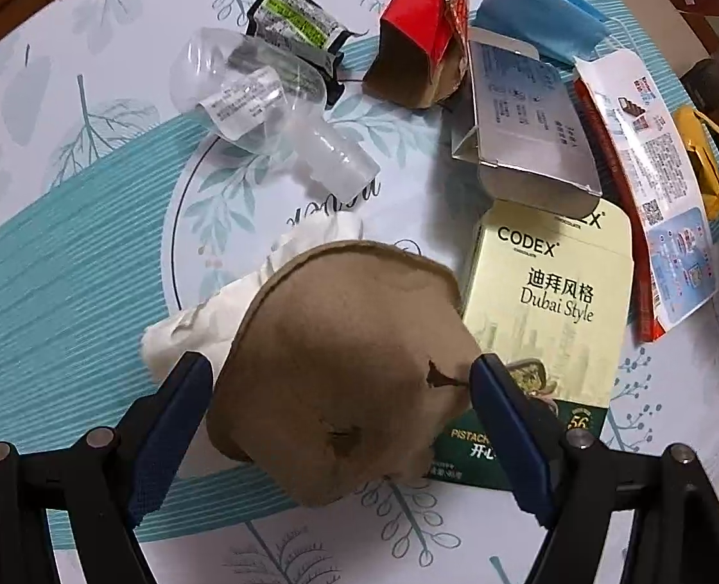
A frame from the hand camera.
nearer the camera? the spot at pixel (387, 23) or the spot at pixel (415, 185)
spot at pixel (387, 23)

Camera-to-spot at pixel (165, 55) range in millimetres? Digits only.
200

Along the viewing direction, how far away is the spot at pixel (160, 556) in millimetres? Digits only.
176

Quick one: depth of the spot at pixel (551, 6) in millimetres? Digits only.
177

